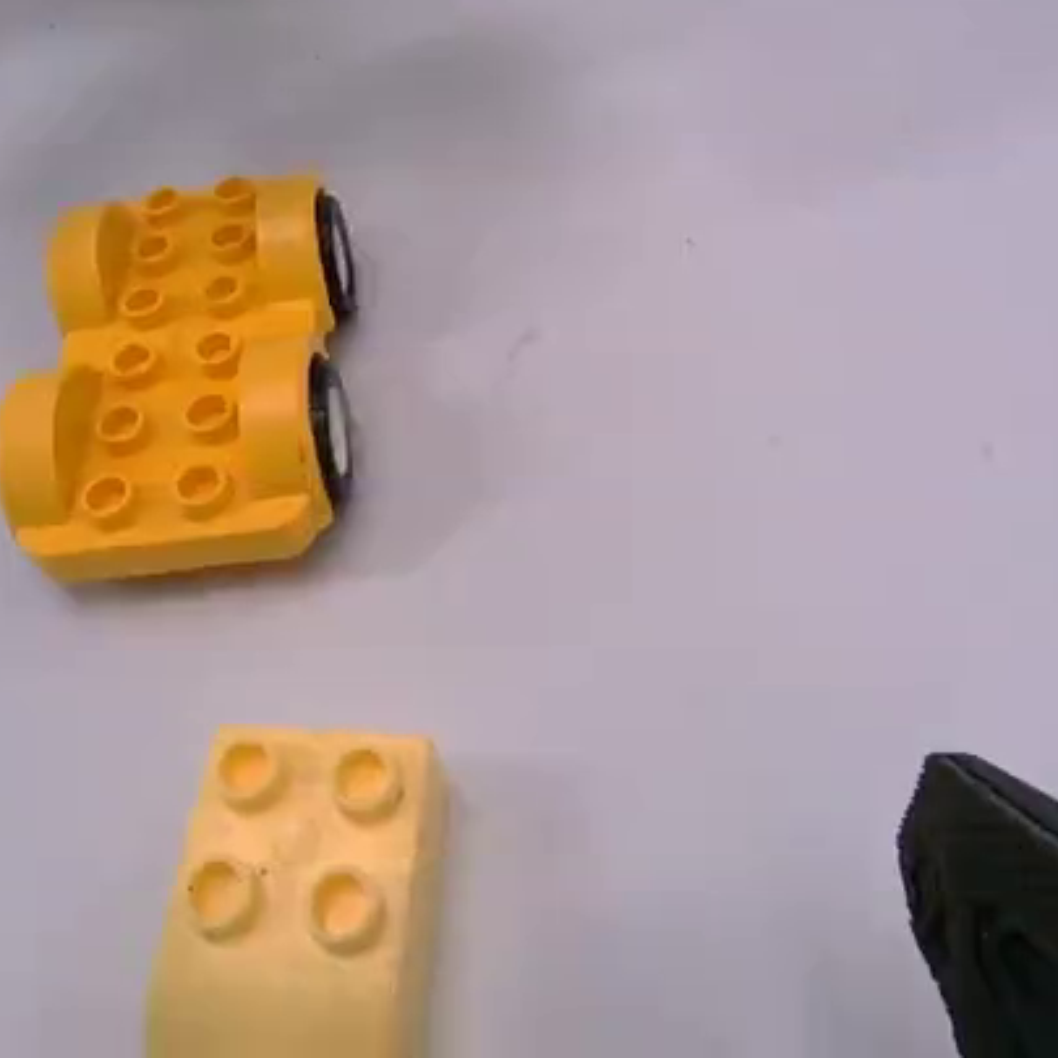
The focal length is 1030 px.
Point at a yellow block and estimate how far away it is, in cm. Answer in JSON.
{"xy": [340, 837], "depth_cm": 13.7}
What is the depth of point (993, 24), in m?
0.266
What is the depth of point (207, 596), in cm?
19.0
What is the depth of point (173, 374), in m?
0.195
